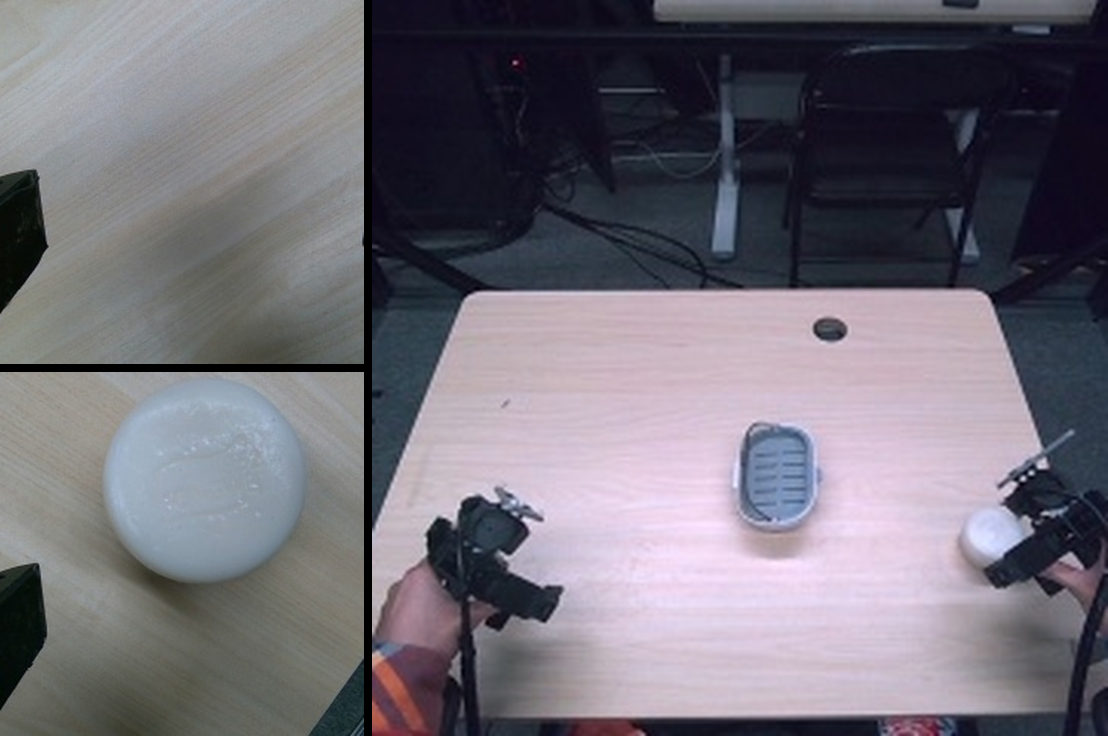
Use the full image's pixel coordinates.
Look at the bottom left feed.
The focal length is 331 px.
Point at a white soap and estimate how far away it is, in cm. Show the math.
Location: (205, 478)
Opposite edges: (104, 481), (304, 481)
Size in pixels = 304 - 104 = 200 px
Real size ≈ 6.2 cm
Distance = focal length × real size / size in pixels = 331 × 6.2 / 200 = 10.3 cm
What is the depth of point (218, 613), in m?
0.15
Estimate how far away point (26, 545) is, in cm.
14.1
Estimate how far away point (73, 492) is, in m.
0.14
